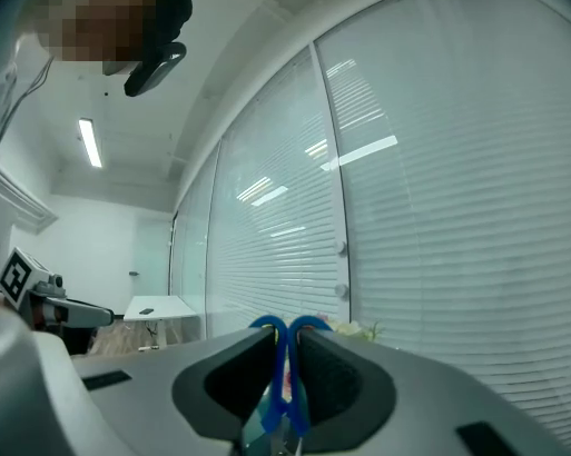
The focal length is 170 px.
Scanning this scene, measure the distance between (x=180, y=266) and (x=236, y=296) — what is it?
5.774 feet

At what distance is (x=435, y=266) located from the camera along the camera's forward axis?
0.259m

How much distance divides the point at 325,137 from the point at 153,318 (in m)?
1.634

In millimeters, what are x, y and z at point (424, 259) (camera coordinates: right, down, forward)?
(284, 59, 279)

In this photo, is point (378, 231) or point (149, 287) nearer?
point (378, 231)

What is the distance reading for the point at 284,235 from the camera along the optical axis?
61.0 centimetres

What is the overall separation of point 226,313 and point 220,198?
78.0 centimetres

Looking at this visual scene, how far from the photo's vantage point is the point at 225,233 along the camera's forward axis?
3.325ft

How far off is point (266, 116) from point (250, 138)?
0.551ft

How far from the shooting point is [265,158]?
0.813 metres

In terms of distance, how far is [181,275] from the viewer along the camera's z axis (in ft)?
6.360

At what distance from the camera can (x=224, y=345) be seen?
0.231ft

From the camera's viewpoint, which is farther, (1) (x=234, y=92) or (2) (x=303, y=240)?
(1) (x=234, y=92)

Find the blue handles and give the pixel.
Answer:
(288, 387)

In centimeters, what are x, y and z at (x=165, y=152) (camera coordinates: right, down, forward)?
(-248.2, -160.3, 296.9)

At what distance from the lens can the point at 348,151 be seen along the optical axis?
46.4 centimetres

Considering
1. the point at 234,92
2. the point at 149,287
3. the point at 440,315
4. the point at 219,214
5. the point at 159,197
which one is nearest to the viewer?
the point at 440,315

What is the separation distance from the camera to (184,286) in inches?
70.01
